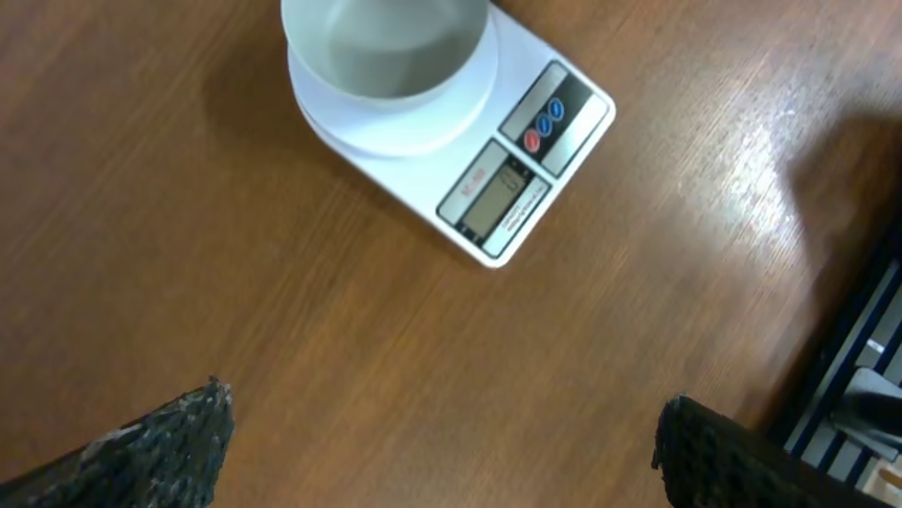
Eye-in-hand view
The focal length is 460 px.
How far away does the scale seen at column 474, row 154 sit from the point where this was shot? 0.320 m
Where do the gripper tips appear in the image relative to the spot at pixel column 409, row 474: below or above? above
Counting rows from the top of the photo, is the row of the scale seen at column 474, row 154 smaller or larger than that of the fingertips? smaller
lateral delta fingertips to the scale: 0.016 m right
